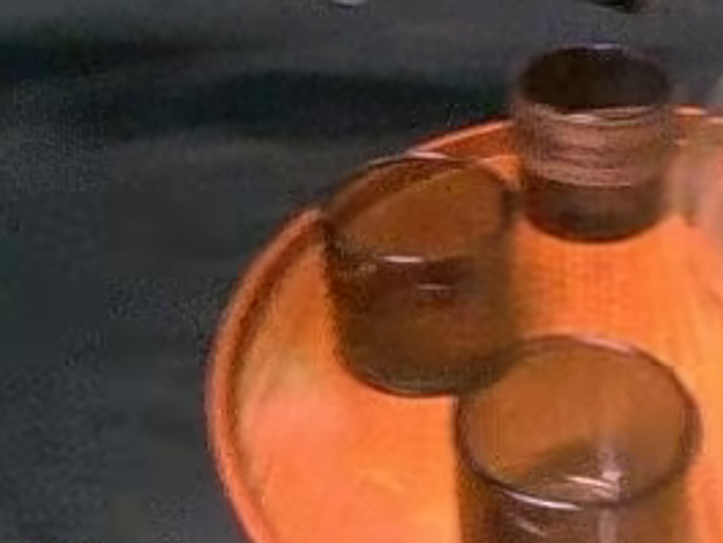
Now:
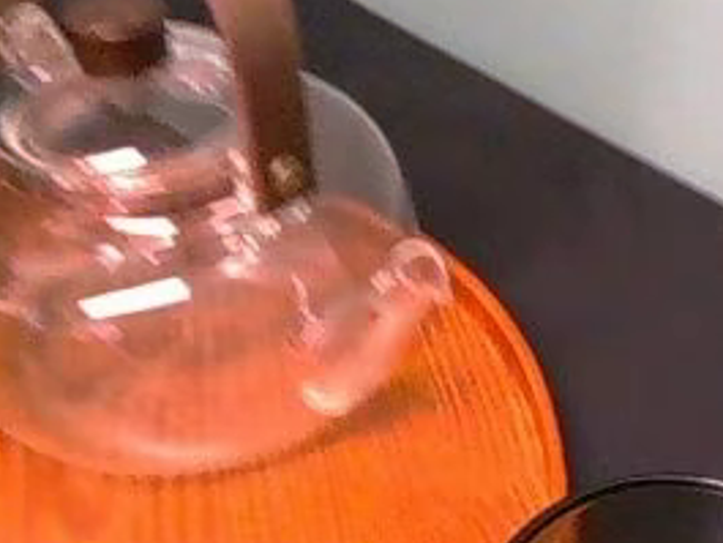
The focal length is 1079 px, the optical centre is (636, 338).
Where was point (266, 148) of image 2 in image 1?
out of view
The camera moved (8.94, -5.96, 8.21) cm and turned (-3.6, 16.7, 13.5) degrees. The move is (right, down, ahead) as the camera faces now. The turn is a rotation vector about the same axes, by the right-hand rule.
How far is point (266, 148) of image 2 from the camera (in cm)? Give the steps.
Match in image 1: out of view, so can't triangulate
Depth by eye ~ 26.0 cm
